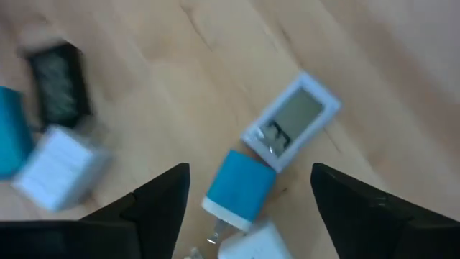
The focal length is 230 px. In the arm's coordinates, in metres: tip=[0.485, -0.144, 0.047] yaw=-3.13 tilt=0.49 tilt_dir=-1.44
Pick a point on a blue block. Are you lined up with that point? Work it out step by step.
Blue block: pixel (240, 188)
Going straight down, the gripper lands at: (252, 170)
Error right in the image: about -0.007 m
Error up in the image: about -0.010 m
Image right, in the arm's axes = (cos(yaw), sin(yaw)) = (cos(-3.13), sin(-3.13)) = (-1.000, -0.012)
Image up, in the arm's axes = (-sin(yaw), cos(yaw)) = (0.012, -1.000)
Move = error right * image right + error up * image up = -0.007 * (-1.000, -0.012) + (-0.010) * (0.012, -1.000) = (0.007, 0.010) m
Target = tip + move = (0.485, -0.144) + (0.007, 0.010) = (0.492, -0.134) m
Length of the move = sqrt(0.007^2 + 0.010^2) = 0.012 m
Lined up (within 0.02 m)? 0.012 < 0.02, so yes
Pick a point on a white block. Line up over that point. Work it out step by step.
White block: pixel (62, 169)
Going straight down, the gripper lands at: (252, 170)
Error right in the image: about -0.124 m
Error up in the image: about 0.000 m
Image right, in the arm's axes = (cos(yaw), sin(yaw)) = (cos(-3.13), sin(-3.13)) = (-1.000, -0.012)
Image up, in the arm's axes = (-sin(yaw), cos(yaw)) = (0.012, -1.000)
Move = error right * image right + error up * image up = -0.124 * (-1.000, -0.012) + 0.000 * (0.012, -1.000) = (0.124, 0.001) m
Target = tip + move = (0.485, -0.144) + (0.124, 0.001) = (0.609, -0.143) m
Length of the move = sqrt(0.124^2 + 0.001^2) = 0.124 m
Lined up before the move (within 0.02 m)? 0.124 >= 0.02, so no
